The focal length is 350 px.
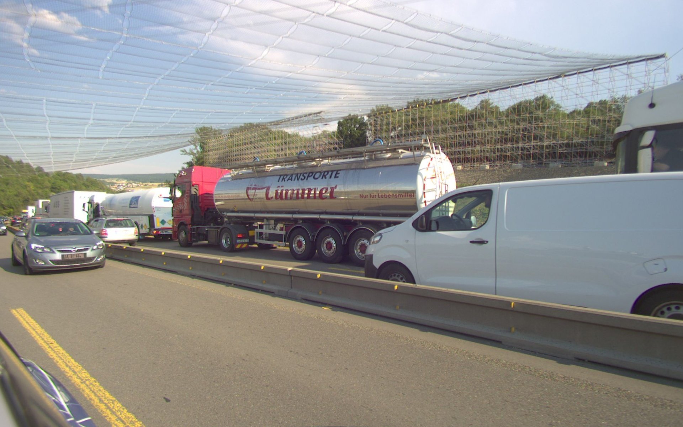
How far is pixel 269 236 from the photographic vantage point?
1378 centimetres

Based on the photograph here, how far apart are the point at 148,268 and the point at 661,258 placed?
10946 mm

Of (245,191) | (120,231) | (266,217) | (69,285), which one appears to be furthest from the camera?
(120,231)

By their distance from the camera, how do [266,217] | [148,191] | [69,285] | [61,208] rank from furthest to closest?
1. [61,208]
2. [148,191]
3. [266,217]
4. [69,285]

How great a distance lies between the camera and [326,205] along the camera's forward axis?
36.7 feet

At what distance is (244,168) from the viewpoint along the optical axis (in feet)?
48.5

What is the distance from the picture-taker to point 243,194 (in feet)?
45.5

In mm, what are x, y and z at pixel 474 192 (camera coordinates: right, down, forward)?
(1906, -265, 4910)

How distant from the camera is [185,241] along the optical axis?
16.6 m

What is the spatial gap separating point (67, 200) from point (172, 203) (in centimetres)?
2524

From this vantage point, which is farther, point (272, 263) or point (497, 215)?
point (272, 263)

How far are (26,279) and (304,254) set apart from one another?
23.1ft

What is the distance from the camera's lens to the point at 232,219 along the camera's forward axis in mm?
15070

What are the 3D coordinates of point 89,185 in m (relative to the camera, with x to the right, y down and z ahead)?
(-23.41, -2.51, 33.66)

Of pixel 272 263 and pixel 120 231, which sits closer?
pixel 272 263

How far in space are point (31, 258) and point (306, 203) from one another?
25.5 ft

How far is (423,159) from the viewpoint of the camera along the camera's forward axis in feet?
31.0

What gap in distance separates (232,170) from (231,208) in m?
1.67

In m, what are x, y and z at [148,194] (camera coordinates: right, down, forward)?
(-11.07, -1.00, 20.90)

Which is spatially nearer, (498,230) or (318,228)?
(498,230)

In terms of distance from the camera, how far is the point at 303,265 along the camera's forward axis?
415 inches

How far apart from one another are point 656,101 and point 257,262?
32.9 feet

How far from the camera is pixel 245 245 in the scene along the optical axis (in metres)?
14.4
